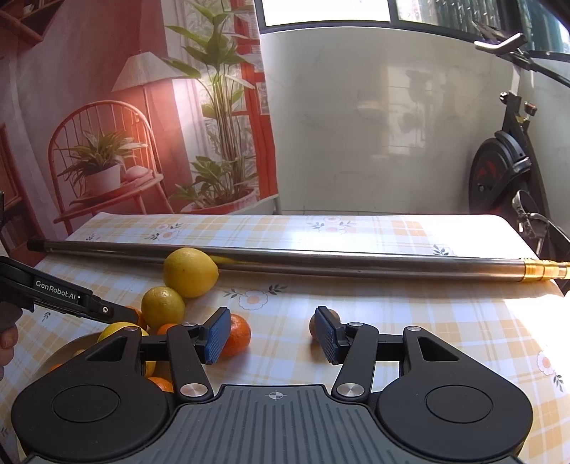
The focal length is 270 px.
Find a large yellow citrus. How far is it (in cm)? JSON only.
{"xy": [191, 271], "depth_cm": 26.2}
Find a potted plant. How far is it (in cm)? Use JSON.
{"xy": [98, 163], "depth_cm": 75.5}
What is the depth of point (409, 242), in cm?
32.8
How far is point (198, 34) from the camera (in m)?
0.717
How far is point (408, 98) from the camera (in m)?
0.995
